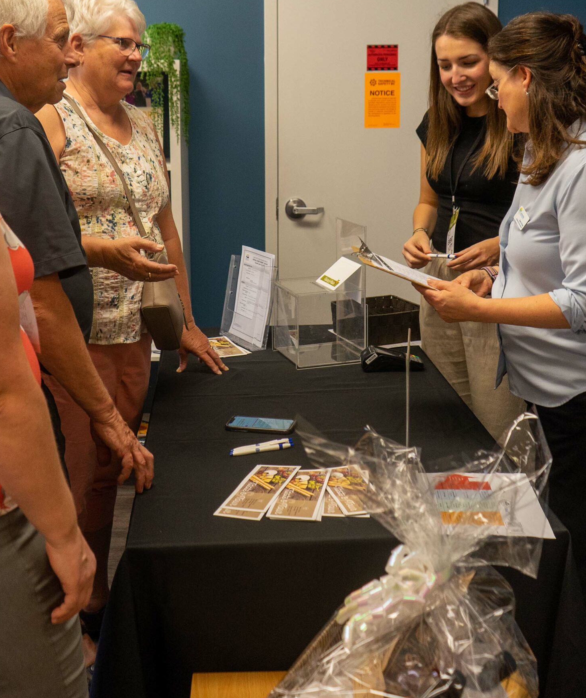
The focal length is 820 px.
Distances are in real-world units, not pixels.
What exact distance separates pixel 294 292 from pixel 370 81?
6.44 ft

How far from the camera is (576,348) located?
1722mm

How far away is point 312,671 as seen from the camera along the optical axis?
0.90 m

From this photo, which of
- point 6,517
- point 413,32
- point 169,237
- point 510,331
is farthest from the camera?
point 413,32

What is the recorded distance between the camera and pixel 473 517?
97cm

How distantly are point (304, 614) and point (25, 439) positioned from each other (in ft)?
2.14

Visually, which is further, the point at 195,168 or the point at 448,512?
the point at 195,168

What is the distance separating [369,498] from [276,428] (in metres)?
0.80

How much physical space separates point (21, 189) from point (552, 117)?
1.05m

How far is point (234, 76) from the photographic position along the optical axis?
3.85 meters

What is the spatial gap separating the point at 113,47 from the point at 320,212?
1.92 meters

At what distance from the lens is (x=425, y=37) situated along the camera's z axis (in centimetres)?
379

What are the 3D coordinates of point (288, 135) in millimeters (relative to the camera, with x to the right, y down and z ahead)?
(-21, -1017, 3894)

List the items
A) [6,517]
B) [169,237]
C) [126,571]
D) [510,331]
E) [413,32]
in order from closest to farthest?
[6,517] → [126,571] → [510,331] → [169,237] → [413,32]

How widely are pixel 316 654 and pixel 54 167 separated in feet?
3.11

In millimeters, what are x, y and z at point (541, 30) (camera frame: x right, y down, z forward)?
(504, -649, 1692)

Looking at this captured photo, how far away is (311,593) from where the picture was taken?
1344 millimetres

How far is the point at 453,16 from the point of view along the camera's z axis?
235 centimetres

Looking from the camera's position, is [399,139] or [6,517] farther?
[399,139]

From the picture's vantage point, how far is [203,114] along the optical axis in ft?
12.7

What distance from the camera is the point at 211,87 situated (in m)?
3.85

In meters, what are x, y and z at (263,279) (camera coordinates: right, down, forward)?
(-0.09, -0.21, 2.45)

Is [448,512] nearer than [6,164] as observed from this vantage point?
Yes
